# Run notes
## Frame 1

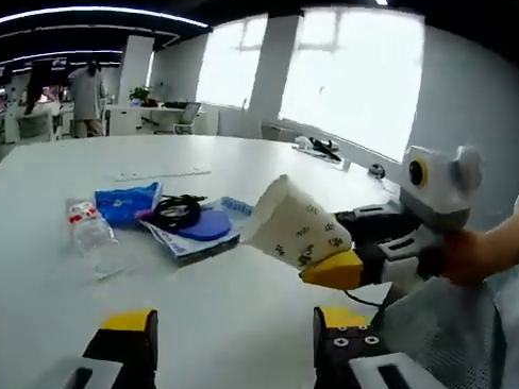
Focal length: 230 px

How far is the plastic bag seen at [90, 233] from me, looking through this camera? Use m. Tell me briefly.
About 0.215 metres from the camera.
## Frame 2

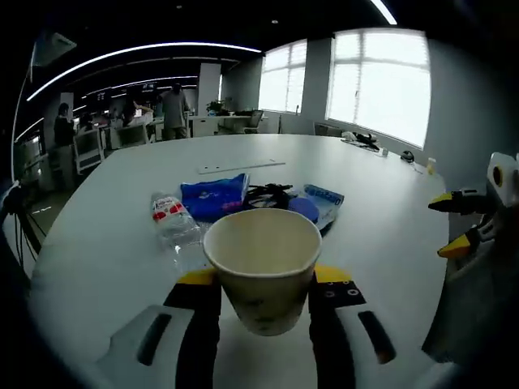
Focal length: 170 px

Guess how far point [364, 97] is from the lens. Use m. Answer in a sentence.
Point [364, 97] sits about 1.992 metres away.
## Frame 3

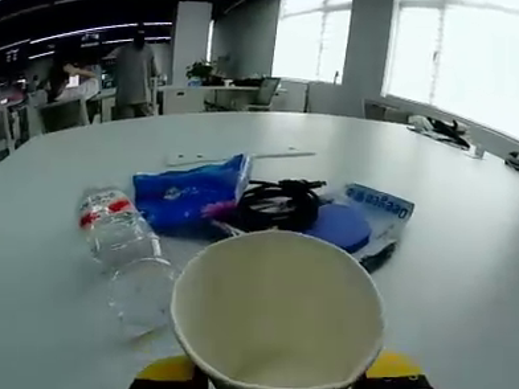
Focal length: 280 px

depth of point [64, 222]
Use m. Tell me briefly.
0.267 metres from the camera.
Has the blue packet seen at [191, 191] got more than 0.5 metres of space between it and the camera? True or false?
false
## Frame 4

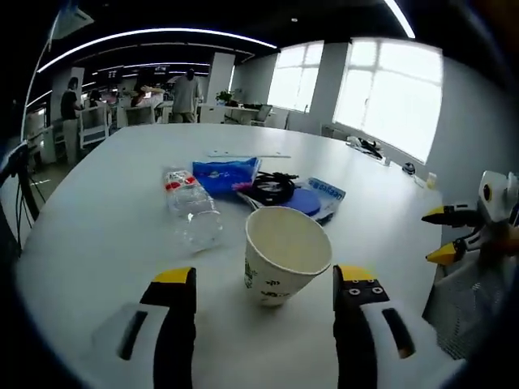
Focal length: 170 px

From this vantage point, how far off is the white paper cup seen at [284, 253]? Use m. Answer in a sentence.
I'd say 0.156 metres.
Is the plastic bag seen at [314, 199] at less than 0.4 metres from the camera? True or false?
true
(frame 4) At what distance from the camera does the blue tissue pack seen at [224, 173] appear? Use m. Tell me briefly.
About 0.314 metres.
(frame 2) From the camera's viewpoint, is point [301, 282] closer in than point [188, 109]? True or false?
true
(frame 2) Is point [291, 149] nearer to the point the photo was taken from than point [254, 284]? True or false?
false
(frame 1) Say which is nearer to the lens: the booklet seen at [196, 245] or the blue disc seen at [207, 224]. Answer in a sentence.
That would be the booklet.
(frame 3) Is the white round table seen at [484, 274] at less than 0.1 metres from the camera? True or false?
false
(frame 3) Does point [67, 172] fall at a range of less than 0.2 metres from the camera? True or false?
false
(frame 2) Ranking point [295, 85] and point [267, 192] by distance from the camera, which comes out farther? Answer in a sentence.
The farther one is point [295, 85].
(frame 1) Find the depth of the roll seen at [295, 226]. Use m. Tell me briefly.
Depth: 0.155 metres.
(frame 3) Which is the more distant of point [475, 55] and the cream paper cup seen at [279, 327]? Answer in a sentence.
Point [475, 55] sits farther back.
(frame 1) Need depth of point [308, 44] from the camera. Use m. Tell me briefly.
Roughly 2.596 metres.
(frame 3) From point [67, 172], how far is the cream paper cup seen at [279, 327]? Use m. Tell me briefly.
Estimated: 0.476 metres.
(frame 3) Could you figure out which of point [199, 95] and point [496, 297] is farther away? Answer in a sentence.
The farther one is point [199, 95].
